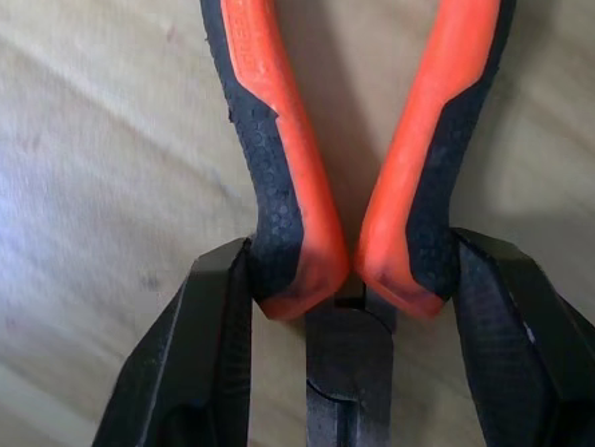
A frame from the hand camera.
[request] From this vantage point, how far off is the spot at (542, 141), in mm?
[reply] About 106 mm.
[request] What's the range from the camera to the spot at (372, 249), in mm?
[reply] About 89 mm.
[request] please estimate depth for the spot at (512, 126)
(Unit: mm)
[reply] About 105 mm.
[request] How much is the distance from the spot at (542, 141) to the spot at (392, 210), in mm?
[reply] About 41 mm.
